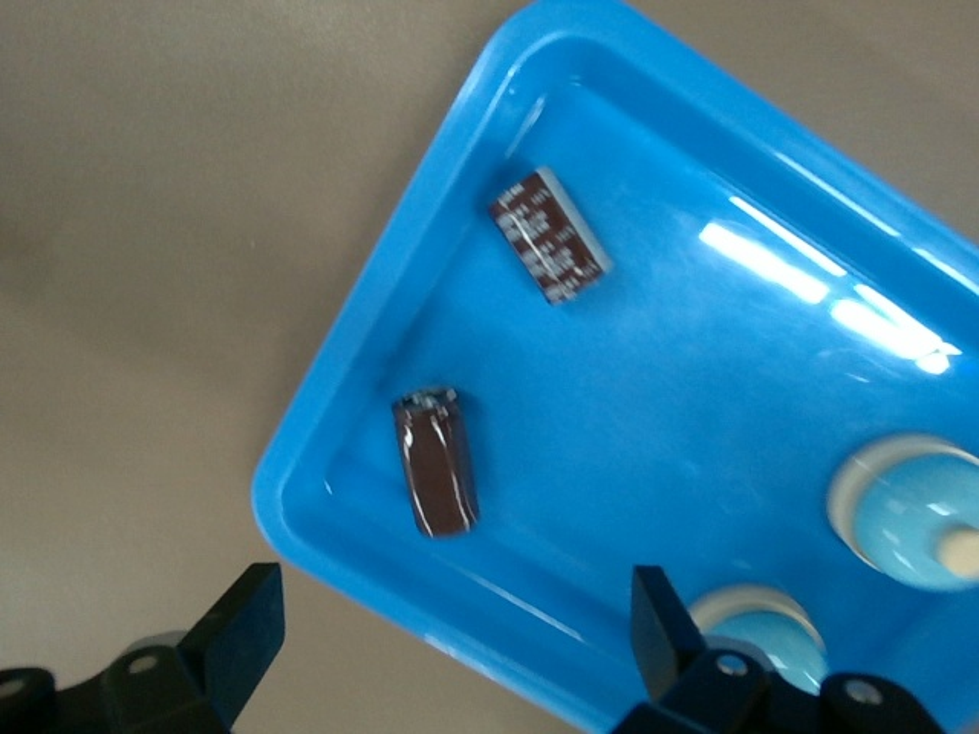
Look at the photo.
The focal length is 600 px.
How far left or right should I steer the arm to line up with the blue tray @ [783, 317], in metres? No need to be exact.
Right: 0.13 m.
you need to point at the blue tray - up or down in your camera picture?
Up.
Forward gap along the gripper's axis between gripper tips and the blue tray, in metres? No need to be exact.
0.09 m.
